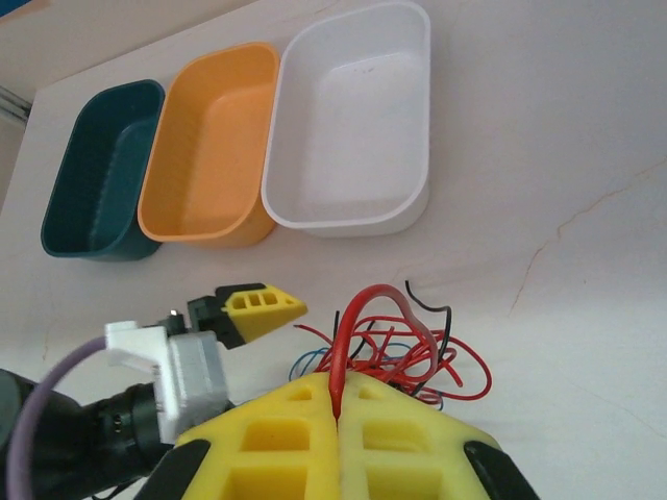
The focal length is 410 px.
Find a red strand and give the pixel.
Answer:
(337,359)

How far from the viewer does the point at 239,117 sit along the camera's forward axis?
0.537m

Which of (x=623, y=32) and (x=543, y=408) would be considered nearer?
(x=543, y=408)

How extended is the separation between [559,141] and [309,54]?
0.282m

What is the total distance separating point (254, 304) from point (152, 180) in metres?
0.261

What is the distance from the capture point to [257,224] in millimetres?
427

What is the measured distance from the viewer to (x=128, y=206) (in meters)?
0.571

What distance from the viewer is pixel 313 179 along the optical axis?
1.510 feet

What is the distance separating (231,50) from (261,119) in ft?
0.279

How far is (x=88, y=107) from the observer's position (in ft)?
1.874

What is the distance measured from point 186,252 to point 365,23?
335mm

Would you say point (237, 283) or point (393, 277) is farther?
point (237, 283)

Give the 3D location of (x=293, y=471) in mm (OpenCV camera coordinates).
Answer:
(-5, 32, 58)

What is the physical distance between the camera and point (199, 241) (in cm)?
42.7

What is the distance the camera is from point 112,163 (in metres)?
0.608

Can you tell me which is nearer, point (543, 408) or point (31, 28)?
point (543, 408)

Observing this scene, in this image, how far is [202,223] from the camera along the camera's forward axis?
505 mm

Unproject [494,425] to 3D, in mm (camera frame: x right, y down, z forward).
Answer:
(130, 140, 324)
